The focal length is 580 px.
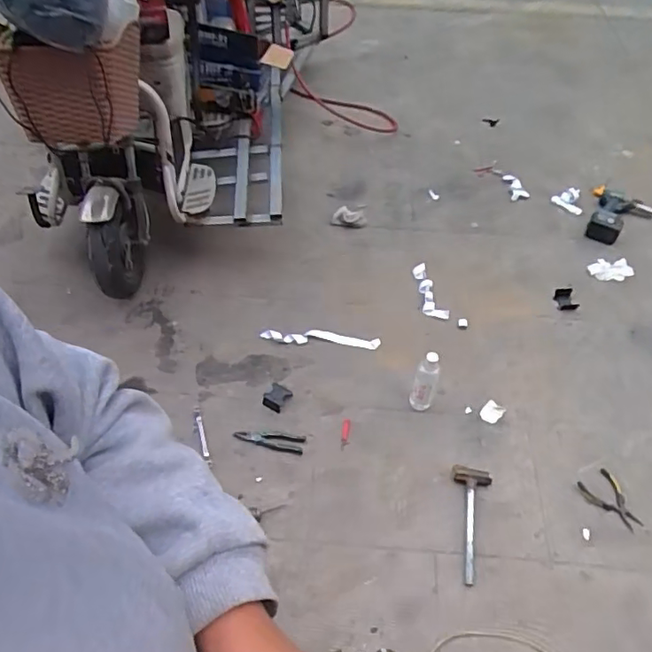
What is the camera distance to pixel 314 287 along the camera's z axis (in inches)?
68.47

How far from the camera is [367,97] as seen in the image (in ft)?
7.995

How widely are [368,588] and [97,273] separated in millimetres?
1093

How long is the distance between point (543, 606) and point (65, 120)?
153.8cm

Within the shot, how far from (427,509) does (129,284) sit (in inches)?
42.72

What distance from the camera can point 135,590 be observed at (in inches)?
10.78

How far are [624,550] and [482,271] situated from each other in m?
0.884

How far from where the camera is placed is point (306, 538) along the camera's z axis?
1.382 m

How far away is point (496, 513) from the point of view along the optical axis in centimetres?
140.5

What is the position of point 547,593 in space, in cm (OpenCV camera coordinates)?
(50.2, 60.7, 130.6)

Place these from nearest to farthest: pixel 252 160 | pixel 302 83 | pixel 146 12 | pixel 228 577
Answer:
pixel 228 577, pixel 146 12, pixel 252 160, pixel 302 83

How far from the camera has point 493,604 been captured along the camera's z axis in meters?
1.288

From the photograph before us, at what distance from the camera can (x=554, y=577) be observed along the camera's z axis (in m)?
1.327

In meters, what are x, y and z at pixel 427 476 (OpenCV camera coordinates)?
(0.258, 0.381, 1.461)

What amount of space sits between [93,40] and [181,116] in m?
0.608

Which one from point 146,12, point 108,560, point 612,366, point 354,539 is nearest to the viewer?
point 108,560

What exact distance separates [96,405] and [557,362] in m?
1.549

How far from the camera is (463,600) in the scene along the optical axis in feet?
4.241

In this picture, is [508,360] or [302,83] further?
[302,83]

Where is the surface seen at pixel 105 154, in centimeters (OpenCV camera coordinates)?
(-62.7, -48.8, 163.8)

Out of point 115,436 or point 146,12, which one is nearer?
point 115,436

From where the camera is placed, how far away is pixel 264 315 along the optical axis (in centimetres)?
173.8
